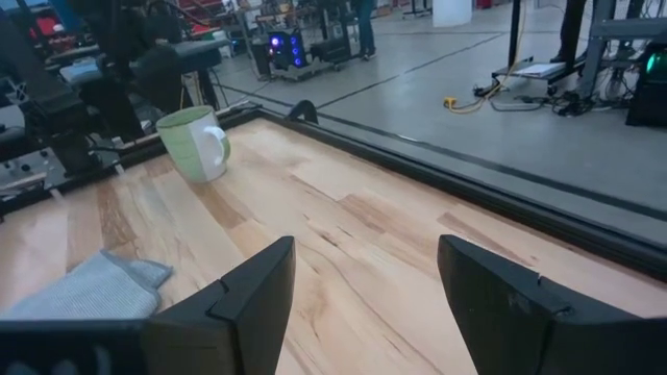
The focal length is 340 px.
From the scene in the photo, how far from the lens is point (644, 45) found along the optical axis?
86.25 inches

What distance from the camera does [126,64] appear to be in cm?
46.2

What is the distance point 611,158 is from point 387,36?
4.69 m

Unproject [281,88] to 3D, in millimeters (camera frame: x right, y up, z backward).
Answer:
(-722, 1383, -4632)

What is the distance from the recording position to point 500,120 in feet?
8.42

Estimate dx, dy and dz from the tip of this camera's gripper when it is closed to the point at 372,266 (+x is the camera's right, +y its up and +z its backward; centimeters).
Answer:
(2.6, -5.6, -21.5)

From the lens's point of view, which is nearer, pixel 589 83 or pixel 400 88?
pixel 589 83

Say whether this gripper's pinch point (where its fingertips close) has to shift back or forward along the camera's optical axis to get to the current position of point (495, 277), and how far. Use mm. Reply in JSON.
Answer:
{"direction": "back", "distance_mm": 35}

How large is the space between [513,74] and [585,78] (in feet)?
1.93

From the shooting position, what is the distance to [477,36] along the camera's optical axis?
488.9cm

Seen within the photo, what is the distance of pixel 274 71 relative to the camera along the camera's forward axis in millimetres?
5106

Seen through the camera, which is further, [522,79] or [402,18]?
[402,18]

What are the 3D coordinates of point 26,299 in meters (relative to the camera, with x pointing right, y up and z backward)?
(-0.320, -0.115, -0.348)

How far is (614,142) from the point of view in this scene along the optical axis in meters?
2.02

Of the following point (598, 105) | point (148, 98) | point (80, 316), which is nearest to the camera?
point (80, 316)

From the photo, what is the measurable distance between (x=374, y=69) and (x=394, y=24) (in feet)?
8.41

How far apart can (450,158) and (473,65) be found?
2.23 metres

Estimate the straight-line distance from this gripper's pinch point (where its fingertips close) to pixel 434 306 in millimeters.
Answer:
195

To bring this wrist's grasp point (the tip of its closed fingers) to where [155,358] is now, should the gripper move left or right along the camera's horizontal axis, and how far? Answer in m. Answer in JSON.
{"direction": "left", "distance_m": 0.031}

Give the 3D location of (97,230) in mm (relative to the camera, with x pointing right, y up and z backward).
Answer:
(-338, -59, -477)

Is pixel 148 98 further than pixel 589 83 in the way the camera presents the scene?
No

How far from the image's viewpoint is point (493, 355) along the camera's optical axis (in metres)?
0.08

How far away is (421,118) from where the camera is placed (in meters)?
2.87

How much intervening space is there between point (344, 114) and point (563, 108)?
1808 millimetres

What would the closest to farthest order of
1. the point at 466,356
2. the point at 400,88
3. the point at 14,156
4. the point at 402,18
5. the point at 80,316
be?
the point at 466,356 < the point at 80,316 < the point at 14,156 < the point at 400,88 < the point at 402,18

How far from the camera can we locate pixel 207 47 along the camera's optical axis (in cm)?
108.2

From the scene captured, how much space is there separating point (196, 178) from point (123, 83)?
0.568 feet
